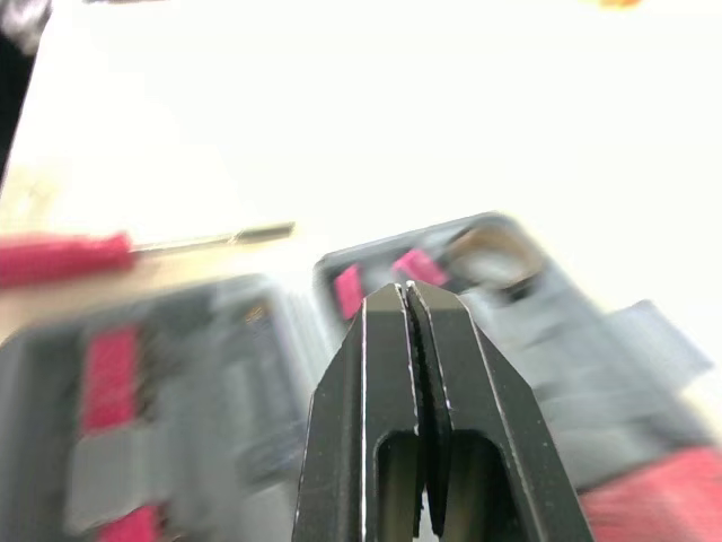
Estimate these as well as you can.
Measured in 3D, the distance from the spot at column 220, row 261 to the spot at column 500, row 386 is eight inches.
The segment joining the spot at column 332, row 255 and the spot at column 617, row 430 has a length of five inches.
The depth of the spot at column 652, row 433 is six inches.
In the real scene, the spot at column 481, row 359 and the spot at column 652, row 433 are separated by five inches, point to point.
For the spot at column 617, row 430 versus the spot at column 288, row 287, closer to the camera is the spot at column 617, row 430.
The spot at column 332, row 255 lies at roughly eight inches from the camera.
Along the camera's viewing axis, the spot at column 220, row 261 is nine inches out.
